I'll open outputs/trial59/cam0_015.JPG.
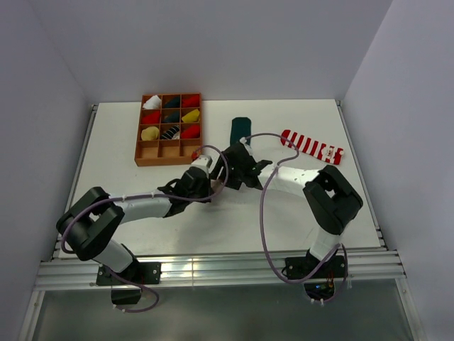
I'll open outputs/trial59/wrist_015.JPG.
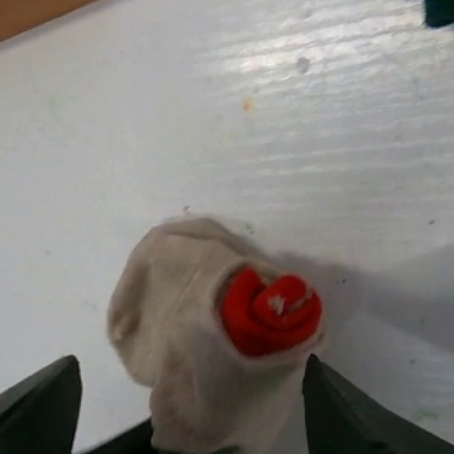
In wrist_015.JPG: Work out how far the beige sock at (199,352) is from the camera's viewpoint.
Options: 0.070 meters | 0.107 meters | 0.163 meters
0.163 meters
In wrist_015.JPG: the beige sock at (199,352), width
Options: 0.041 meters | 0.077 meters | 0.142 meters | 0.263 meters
0.077 meters
